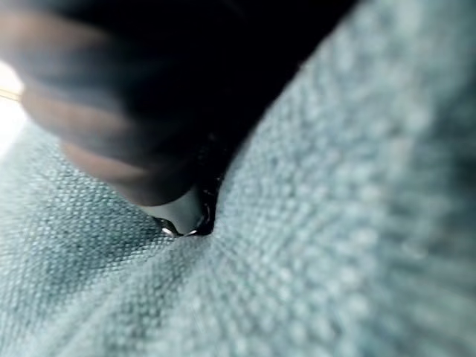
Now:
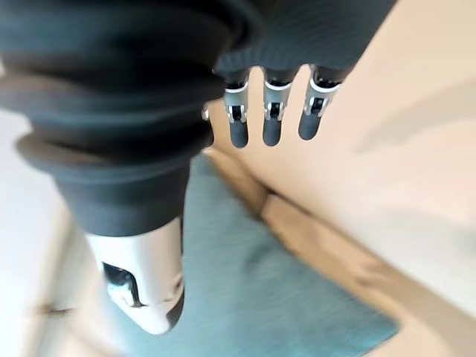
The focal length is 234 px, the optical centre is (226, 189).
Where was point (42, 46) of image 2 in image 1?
moved
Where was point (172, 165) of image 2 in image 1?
on the gripper
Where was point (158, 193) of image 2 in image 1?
on the gripper
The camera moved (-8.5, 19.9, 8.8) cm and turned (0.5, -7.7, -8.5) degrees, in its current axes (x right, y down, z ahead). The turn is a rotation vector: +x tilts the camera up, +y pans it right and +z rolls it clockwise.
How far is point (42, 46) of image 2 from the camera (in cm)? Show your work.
In image 1: it moved, so can't triangulate
Depth ≈ 4.6 cm
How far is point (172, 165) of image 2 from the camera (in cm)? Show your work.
In image 1: it moves with the camera, so can't triangulate
Depth ≈ 6.2 cm
